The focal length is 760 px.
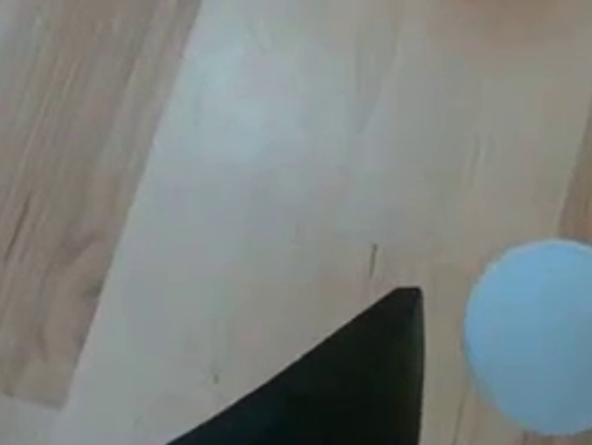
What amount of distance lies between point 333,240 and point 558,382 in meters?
0.081

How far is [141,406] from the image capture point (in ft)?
0.593

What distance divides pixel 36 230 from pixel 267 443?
0.132 metres

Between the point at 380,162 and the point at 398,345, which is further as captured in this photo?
the point at 380,162

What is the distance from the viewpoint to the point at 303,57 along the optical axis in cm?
17.1

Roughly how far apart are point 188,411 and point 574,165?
10.1cm

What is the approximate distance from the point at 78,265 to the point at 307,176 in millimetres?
55

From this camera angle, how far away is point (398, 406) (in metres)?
0.087

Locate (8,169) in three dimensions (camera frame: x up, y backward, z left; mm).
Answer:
(12, -186, 62)

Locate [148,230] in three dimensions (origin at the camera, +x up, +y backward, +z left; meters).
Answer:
(-0.002, -0.179, 0.031)

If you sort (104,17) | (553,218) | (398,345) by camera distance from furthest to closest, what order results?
(104,17) → (553,218) → (398,345)

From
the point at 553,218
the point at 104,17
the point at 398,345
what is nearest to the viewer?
the point at 398,345

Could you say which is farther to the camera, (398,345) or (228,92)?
(228,92)

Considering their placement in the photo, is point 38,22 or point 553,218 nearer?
point 553,218

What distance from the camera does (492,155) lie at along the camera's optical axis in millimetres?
163

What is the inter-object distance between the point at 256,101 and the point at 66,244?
0.053 metres

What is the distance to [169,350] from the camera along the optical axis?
0.588 feet

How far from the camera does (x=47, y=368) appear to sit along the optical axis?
0.185 metres

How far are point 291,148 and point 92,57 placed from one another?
4.9cm

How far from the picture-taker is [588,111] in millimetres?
158

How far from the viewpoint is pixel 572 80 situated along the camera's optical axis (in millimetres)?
158

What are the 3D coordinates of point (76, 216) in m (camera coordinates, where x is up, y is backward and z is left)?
(0.002, -0.183, 0.047)

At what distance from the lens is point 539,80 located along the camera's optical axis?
0.160m
